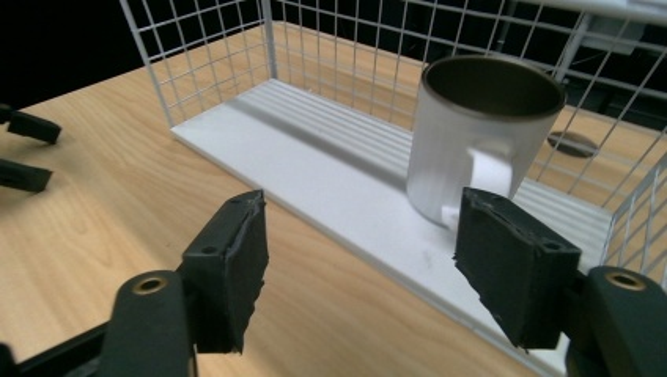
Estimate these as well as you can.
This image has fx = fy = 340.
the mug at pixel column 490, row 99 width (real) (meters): 0.079
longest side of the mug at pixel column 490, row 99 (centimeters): 12.5
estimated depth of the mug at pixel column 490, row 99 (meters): 0.254
